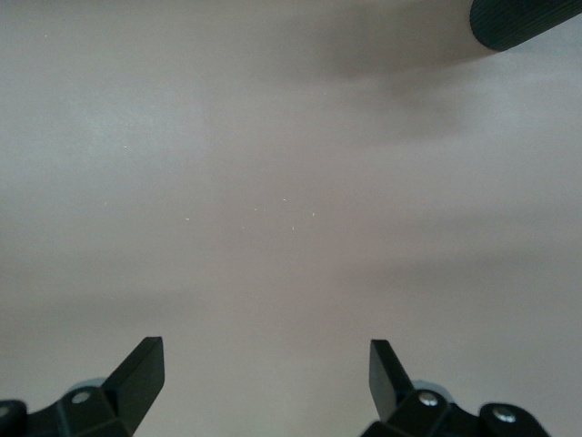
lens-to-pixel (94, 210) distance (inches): 21.6
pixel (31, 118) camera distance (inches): 20.6
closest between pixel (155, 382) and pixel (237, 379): pixel (155, 382)
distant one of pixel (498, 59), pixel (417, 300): pixel (417, 300)
